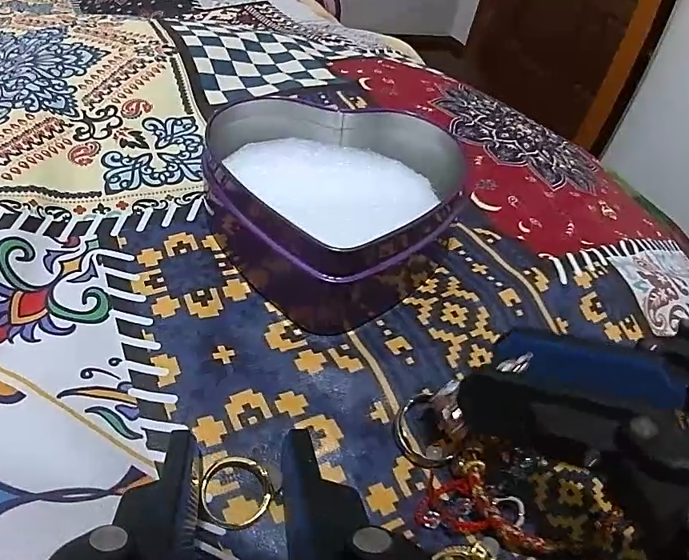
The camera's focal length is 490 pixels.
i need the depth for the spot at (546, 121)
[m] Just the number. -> 1.793
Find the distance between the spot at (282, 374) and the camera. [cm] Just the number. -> 14.4
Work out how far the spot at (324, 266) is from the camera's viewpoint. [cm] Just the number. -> 13.9
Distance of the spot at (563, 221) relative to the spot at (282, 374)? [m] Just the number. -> 0.162
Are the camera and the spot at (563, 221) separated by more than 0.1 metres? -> yes
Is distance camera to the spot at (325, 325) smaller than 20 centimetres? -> yes
